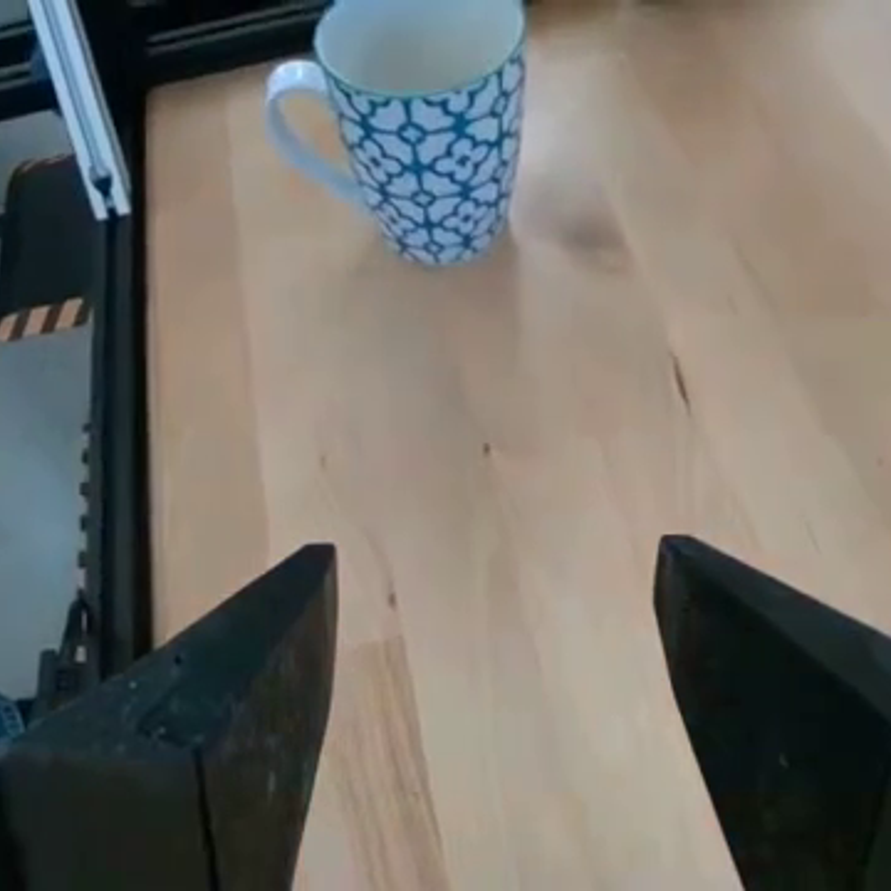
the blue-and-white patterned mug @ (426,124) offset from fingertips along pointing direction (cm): 23
